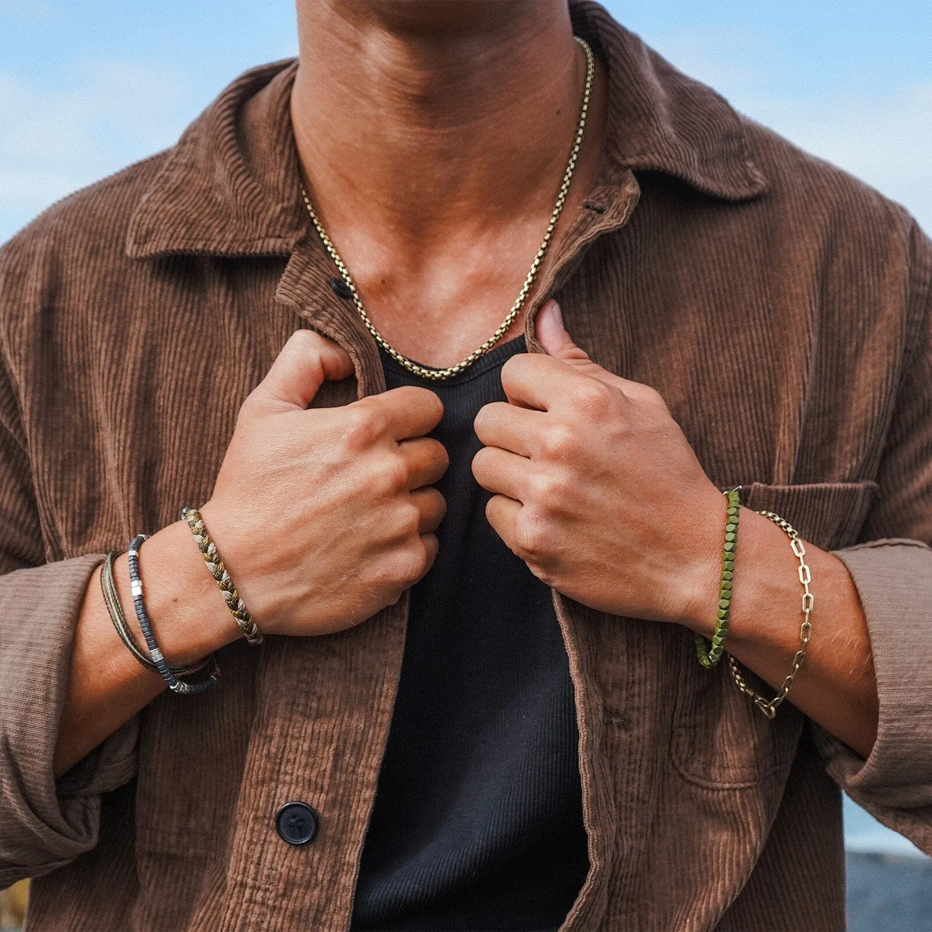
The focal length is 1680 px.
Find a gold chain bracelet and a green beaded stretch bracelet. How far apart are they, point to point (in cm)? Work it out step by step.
Gold chain bracelet: at (802, 629), depth ≈ 68.8 cm
Green beaded stretch bracelet: at (724, 587), depth ≈ 67.7 cm
Gap in the image plane ≈ 3.8 cm
Depth gap = 68.8 - 67.7 = 1.1 cm
Straight-line distance = √(gap in the image plane² + depth gap²) = √(3.8² + 1.1²) = 4.0 cm
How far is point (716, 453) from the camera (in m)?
0.73
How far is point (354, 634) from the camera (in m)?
0.71
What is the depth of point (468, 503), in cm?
72.6
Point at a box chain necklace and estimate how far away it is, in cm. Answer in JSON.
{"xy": [530, 273], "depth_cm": 75.3}
